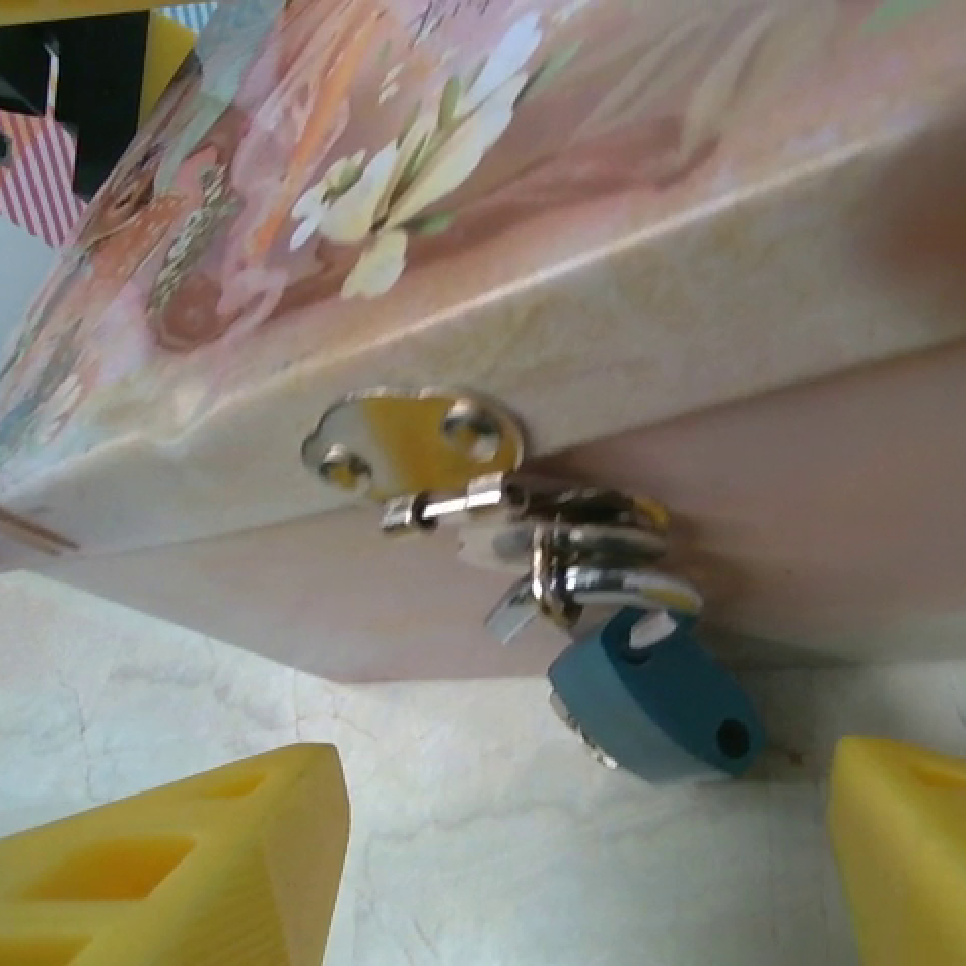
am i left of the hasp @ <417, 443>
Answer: nope
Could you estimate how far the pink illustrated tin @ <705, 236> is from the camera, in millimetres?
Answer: Roughly 47 millimeters from the viewpoint.
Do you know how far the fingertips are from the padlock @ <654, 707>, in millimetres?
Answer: The fingertips are 12 millimeters from the padlock @ <654, 707>.
